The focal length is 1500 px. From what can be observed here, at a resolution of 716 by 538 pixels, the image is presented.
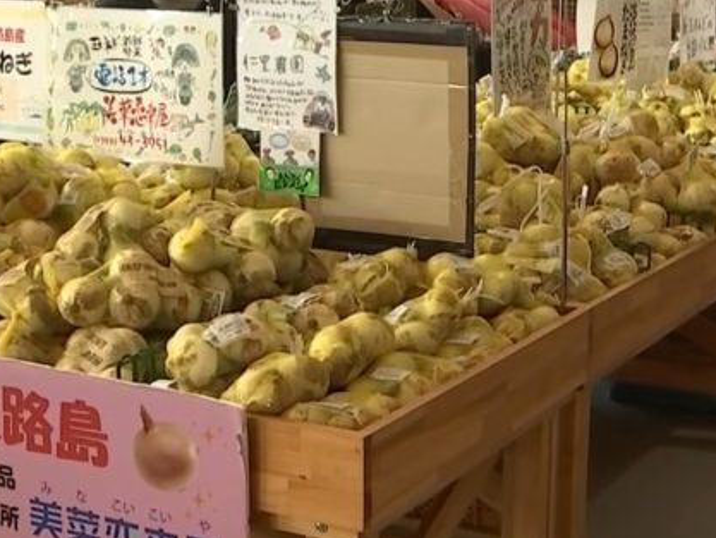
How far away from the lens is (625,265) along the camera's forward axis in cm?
309

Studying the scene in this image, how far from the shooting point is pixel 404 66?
2666mm

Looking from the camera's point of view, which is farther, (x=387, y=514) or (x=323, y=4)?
(x=323, y=4)

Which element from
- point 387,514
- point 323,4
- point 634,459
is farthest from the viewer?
point 634,459

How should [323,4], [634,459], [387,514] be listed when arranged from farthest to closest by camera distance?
[634,459] → [323,4] → [387,514]

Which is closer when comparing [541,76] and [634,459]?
[541,76]

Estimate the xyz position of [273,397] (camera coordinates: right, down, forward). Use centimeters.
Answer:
(-12, 19, 221)

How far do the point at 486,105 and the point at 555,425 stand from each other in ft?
4.08

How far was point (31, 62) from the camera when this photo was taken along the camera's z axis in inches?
119

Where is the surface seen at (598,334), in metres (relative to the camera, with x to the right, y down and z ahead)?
(0.46, 0.13, 2.87)

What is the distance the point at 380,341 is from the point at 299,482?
0.33m

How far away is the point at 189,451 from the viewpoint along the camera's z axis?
2228 mm

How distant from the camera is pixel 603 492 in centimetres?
393

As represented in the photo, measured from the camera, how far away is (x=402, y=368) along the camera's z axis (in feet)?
7.81

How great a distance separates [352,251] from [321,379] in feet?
2.00

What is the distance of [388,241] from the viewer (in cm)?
282

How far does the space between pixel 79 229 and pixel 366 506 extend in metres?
0.81

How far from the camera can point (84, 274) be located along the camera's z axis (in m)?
2.53

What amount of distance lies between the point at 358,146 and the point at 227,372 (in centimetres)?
62

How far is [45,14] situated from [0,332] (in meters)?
0.75

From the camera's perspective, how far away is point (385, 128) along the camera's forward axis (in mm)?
2719

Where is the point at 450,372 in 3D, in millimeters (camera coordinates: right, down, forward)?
(150, 166, 2426)

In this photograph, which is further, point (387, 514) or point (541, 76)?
point (541, 76)
